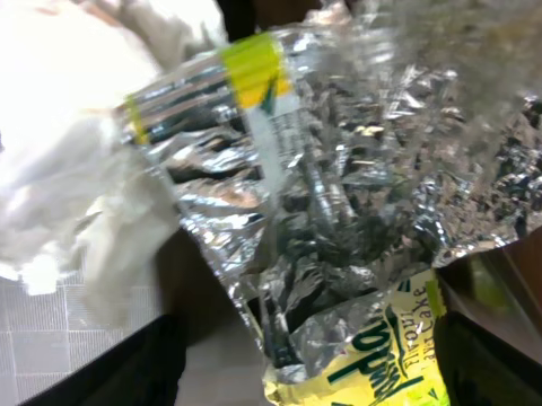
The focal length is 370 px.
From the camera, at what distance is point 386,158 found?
61 mm

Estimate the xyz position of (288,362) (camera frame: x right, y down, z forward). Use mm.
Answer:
(3, 30, 69)

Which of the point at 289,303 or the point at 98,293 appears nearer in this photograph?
the point at 289,303

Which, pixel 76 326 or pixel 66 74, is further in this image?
pixel 76 326

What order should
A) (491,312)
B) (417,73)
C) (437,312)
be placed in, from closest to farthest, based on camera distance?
(417,73), (437,312), (491,312)

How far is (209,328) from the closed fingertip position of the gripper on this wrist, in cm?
2.5

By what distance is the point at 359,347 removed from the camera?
0.283 feet

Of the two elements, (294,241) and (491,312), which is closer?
(294,241)

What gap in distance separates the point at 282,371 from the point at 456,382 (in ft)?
0.12

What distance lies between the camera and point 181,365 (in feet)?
0.32

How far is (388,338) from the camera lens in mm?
88

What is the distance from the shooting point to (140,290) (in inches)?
3.70

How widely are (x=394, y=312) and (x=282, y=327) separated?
1.23 inches

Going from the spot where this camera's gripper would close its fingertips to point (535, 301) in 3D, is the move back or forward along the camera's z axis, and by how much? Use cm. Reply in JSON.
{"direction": "forward", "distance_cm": 1.9}

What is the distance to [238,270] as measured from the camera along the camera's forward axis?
6.4cm

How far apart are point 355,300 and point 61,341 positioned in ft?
0.25

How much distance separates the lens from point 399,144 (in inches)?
2.40

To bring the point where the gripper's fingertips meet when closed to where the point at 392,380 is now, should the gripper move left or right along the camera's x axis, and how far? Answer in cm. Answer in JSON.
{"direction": "right", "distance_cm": 2.4}

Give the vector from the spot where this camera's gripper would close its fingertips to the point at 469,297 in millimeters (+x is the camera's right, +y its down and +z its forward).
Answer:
(53, -5, 14)

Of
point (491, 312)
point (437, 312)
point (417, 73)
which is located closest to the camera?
point (417, 73)

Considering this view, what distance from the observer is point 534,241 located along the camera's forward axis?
106mm

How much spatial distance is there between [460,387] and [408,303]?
2.0 cm

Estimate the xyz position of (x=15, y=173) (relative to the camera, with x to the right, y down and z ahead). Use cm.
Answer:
(-4.5, -0.5, 6.9)

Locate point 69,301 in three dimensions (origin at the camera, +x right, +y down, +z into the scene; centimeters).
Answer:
(-4.9, 2.4, 9.3)

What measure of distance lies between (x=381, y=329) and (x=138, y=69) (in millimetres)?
75

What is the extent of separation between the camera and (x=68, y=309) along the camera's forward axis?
94 mm
